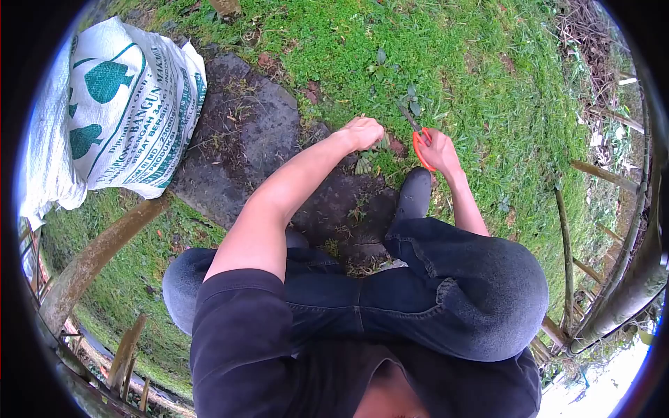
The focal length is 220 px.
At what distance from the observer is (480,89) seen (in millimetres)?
575

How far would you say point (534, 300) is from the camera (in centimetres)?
12.6

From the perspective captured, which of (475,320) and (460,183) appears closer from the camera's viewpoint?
(475,320)

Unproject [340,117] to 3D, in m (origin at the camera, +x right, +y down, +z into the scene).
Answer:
(-0.016, -0.250, 0.516)

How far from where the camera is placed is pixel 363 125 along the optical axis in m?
0.46

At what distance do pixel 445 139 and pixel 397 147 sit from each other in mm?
190

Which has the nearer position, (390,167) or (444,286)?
(444,286)

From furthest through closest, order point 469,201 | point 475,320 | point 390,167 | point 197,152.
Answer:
point 390,167
point 197,152
point 469,201
point 475,320

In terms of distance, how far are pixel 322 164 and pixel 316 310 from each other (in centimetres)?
24.3

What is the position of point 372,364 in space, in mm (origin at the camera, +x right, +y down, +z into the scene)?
(30, 177, 207)

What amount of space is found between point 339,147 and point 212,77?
366 millimetres

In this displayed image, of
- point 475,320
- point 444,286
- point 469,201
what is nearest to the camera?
point 475,320

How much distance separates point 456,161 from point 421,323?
33.2 cm

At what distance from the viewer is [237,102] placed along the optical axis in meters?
0.40

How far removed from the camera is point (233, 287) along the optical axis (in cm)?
17.7

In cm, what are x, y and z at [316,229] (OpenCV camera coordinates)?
(-8.1, 4.2, 57.6)

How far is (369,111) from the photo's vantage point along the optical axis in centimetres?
51.6

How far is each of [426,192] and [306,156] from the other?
1.156ft

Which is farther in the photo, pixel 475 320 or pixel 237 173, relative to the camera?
pixel 237 173

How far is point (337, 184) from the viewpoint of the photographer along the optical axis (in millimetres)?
536

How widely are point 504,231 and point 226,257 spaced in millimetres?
1070

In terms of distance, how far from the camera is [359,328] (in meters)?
0.34

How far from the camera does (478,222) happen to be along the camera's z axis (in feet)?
1.21
